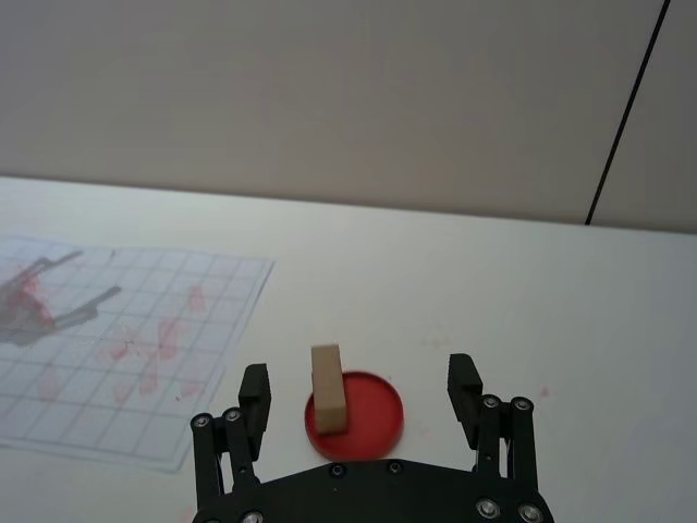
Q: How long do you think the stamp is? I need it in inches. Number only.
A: 2.1
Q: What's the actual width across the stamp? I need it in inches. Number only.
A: 0.7
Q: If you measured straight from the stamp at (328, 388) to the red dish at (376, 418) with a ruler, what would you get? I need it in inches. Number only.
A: 1.6
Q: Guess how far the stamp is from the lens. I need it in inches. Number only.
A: 10.2
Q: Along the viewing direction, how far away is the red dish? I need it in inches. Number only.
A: 10.9
